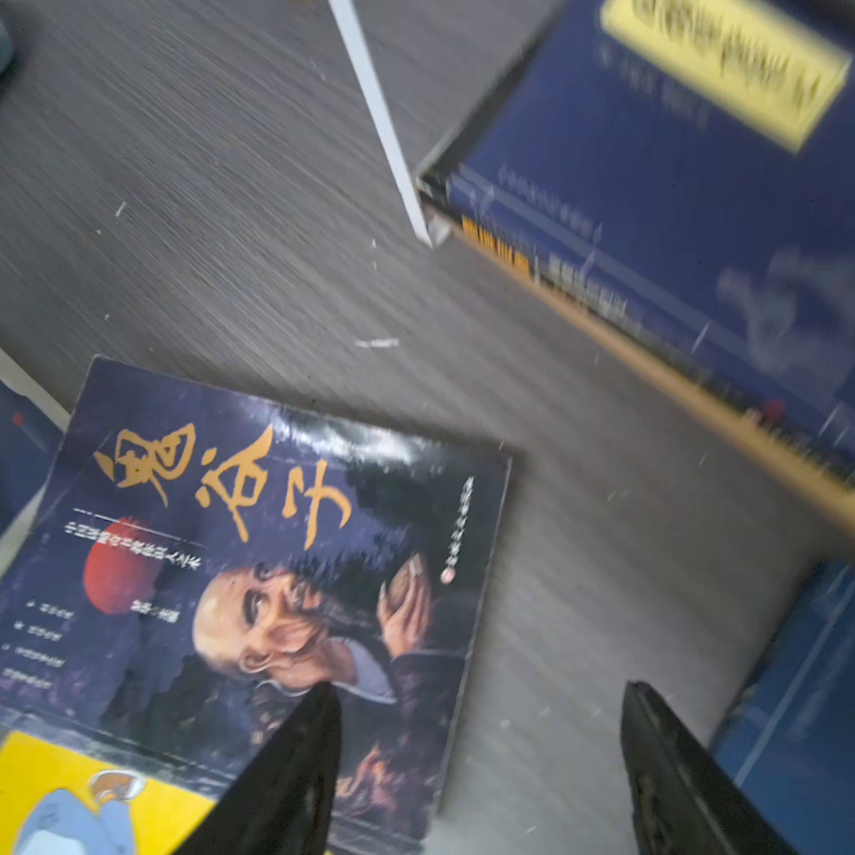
Question: Would nudging the navy book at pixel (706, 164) a little to the right in the camera's view make the gap between the navy book and the gripper smaller or larger? Return JSON.
Answer: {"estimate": "larger"}

Question: If you push the navy book toward the centre of the photo, on which side of it are you, right or left? Return JSON.
Answer: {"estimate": "right"}

